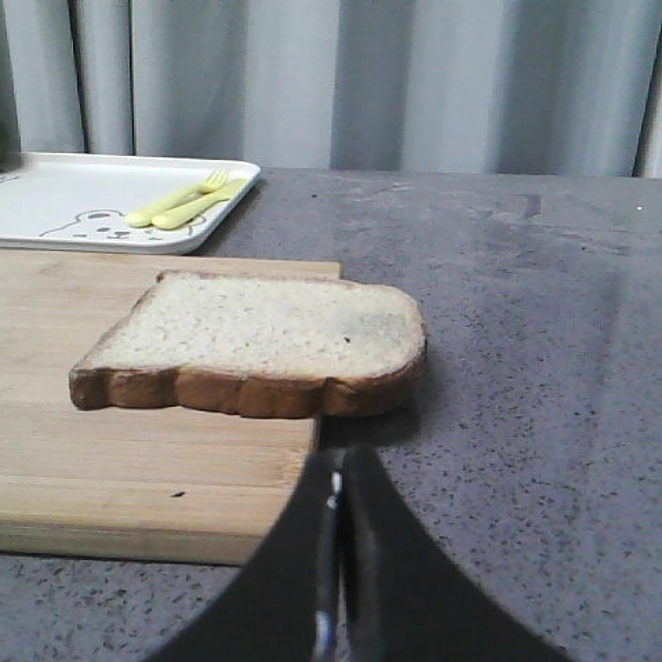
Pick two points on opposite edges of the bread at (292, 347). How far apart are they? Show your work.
Physical size ≈ 13.7 cm
Endpoints: (101, 338), (424, 354)
Size in pixels = √((424 - 101)² + (354 - 338)²) = 323 px
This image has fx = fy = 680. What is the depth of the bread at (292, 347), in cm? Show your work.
Depth = focal length × physical size / size in pixels = 680 × 13.7 / 323 = 28.8 cm
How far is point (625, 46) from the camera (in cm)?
67.6
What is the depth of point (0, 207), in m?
0.57
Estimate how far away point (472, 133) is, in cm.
73.7
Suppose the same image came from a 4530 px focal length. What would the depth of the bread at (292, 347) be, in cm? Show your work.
Depth = focal length × physical size / size in pixels = 4530 × 13.7 / 323 = 192.1 cm
